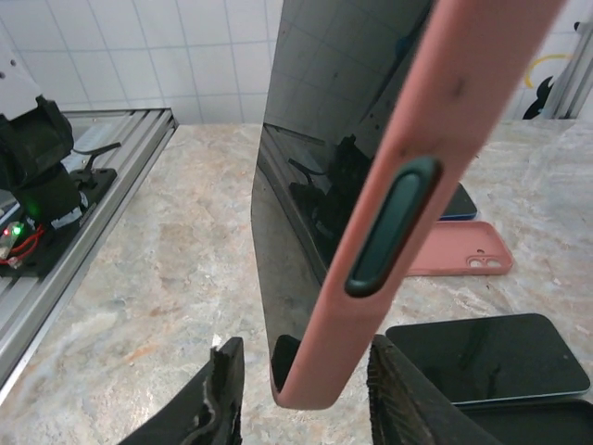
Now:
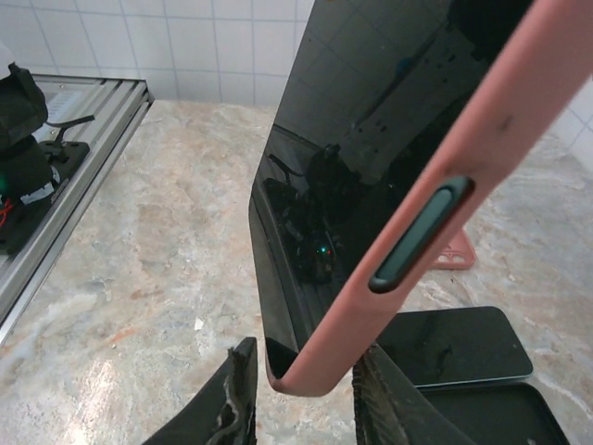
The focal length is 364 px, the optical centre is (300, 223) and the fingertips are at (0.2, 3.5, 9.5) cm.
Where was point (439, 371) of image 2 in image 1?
[484, 387]
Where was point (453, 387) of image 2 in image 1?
[498, 404]
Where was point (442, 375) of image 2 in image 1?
[484, 391]
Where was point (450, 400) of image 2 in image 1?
[495, 418]
